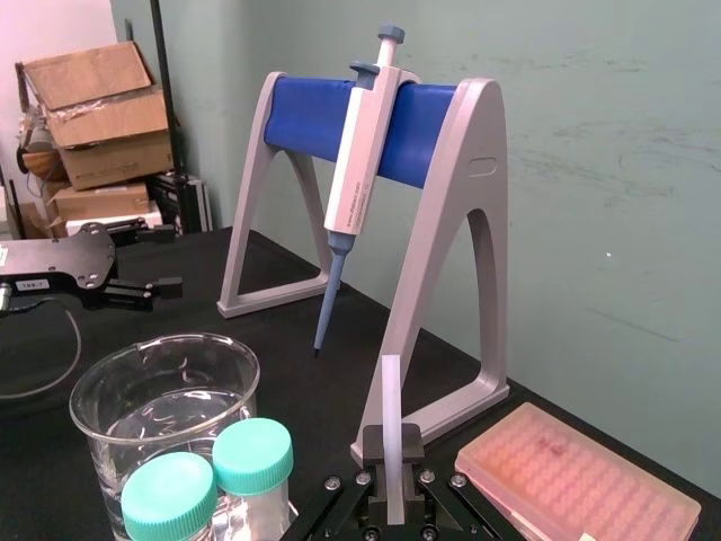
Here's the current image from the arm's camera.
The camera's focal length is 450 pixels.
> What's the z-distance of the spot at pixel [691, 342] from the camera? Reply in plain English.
Approximately 21.6 inches.
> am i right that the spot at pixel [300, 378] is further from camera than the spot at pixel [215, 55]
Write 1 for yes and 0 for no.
0
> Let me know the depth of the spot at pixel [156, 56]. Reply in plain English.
Close to 73.0 inches.
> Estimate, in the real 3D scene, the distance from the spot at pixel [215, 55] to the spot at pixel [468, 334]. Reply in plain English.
Straight line: 46.4 inches.
